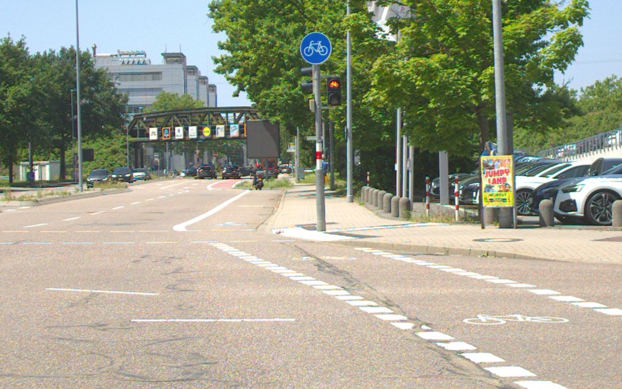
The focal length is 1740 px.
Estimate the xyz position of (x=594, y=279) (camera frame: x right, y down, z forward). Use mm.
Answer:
(3194, 952, 19622)

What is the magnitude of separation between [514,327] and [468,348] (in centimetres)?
151

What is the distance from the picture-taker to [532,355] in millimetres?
12532

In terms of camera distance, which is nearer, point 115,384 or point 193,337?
point 115,384

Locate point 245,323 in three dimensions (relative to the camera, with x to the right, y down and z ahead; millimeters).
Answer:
(-556, 1093, 14826)

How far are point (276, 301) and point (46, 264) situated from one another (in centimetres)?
746

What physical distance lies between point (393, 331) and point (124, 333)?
2.18 metres

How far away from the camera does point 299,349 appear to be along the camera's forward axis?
12.9 metres

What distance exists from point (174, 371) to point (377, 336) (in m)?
2.50

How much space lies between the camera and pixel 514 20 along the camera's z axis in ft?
98.7

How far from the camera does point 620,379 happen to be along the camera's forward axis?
1131 centimetres

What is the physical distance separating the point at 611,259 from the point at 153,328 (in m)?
10.7

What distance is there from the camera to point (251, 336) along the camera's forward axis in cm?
1371

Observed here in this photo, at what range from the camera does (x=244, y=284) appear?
19269mm

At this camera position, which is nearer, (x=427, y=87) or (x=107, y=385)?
(x=107, y=385)

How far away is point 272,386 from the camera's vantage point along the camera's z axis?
36.3ft

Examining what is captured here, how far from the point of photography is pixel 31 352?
12794mm

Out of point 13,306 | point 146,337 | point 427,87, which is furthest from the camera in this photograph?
point 427,87

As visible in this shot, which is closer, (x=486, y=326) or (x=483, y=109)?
(x=486, y=326)

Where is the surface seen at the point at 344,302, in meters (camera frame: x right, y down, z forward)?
(0.32, 1.03, 16.74)

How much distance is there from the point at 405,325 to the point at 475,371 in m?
2.83

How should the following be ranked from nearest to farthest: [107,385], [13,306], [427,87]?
[107,385], [13,306], [427,87]

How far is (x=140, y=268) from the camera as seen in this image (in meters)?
22.2
